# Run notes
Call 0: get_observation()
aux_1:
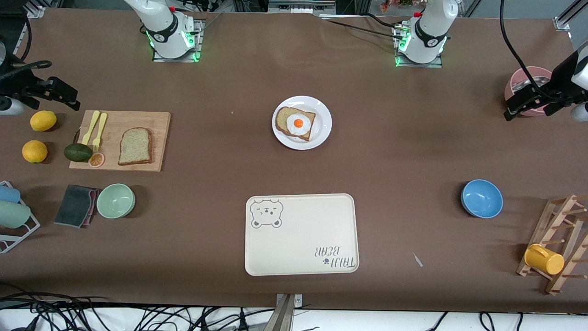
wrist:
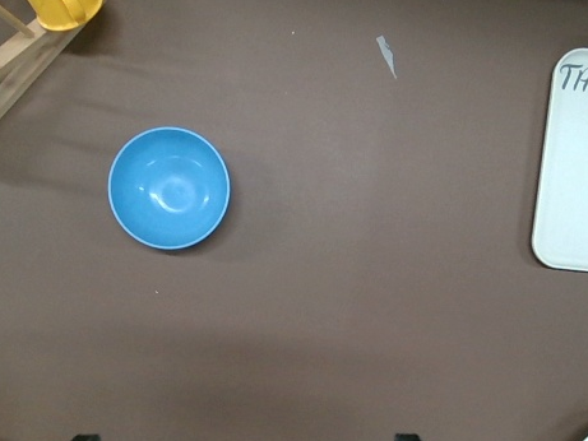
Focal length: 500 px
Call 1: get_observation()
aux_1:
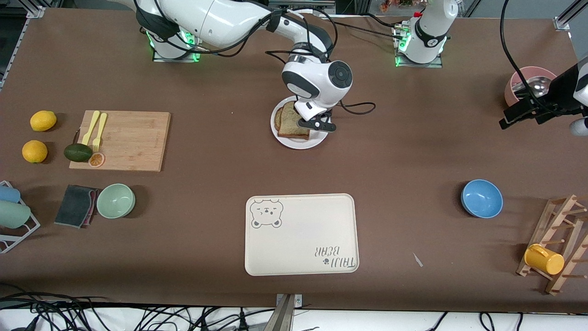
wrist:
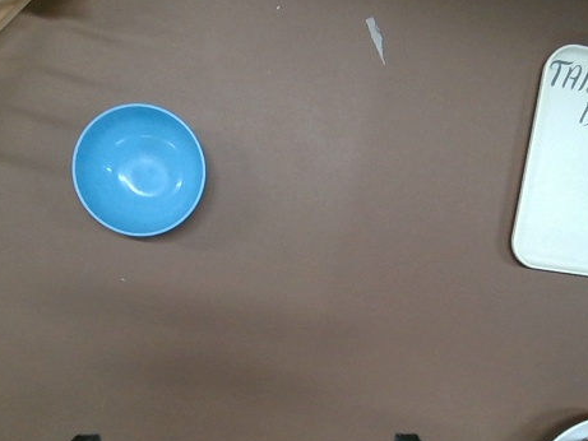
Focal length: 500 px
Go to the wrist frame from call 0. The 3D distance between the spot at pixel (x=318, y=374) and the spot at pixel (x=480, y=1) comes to 19.2 inches.
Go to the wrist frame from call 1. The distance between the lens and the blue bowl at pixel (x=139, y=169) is 21.3 inches.
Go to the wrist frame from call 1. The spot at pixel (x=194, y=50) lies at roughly 21.9 inches from the camera.
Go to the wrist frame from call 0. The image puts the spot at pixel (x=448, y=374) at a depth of 23.7 inches.
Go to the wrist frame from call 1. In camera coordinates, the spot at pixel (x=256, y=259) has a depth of 22.4 inches.
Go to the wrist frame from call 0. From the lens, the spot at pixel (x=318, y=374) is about 23.5 inches away.
